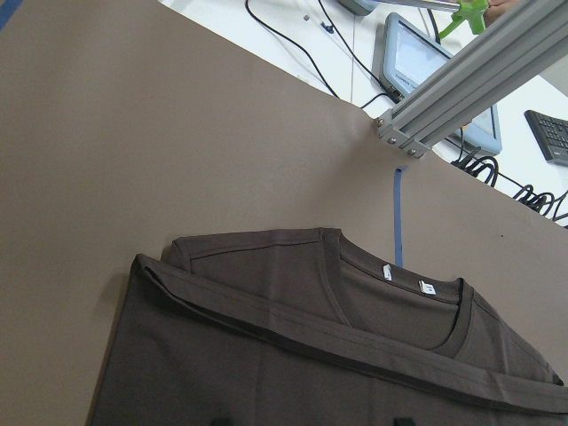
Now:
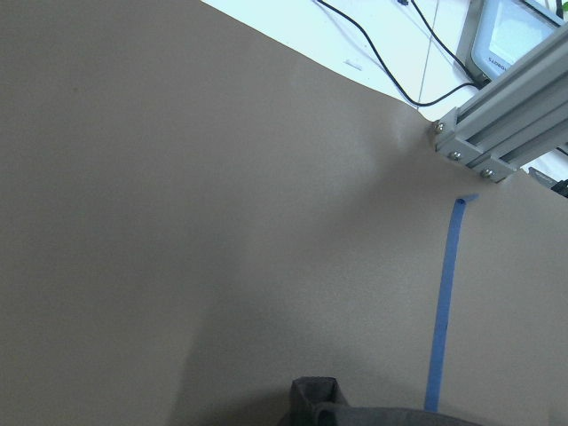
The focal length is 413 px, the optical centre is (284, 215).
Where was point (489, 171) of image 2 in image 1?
[413, 150]
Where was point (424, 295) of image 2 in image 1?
[386, 231]
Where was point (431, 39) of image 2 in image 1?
[353, 60]
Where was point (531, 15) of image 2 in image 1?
[419, 42]
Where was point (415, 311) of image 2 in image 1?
[382, 241]
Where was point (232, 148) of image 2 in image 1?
[254, 136]
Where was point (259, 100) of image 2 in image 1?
[264, 103]
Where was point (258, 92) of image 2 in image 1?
[263, 97]
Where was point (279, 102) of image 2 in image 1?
[277, 104]
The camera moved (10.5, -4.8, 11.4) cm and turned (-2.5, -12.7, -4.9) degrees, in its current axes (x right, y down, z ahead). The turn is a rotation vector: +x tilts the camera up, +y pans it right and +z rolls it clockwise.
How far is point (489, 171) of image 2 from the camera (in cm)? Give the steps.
In image 1: (413, 150)
Lens distortion: small
Without the rotation = (413, 150) rotated by (2.5, 12.7, 4.9) degrees = (531, 140)
Parallax in x = 531 - 489 = 42 px
Pixels from centre = 531 - 284 = 247 px
Depth = (focal length * move right - pixels from centre * move ahead) / parallax = (413 * 10.5 - 247 * 11.4) / 42 = (4336.5 - 2815.8) / 42 = 1520.7 / 42 = 36.2 cm
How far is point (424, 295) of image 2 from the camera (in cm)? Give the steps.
In image 1: (386, 231)
Lens distortion: small
Without the rotation = (386, 231) rotated by (2.5, 12.7, 4.9) degrees = (489, 227)
Parallax in y = 227 - 295 = -68 px
Pixels from centre = 227 - 215 = 12 px
Depth = (focal length * move down - pixels from centre * move ahead) / parallax = (413 * (-4.8) - 12 * 11.4) / (-68) = (-1982.4 - 136.8) / (-68) = -2119.2 / (-68) = 31.2 cm
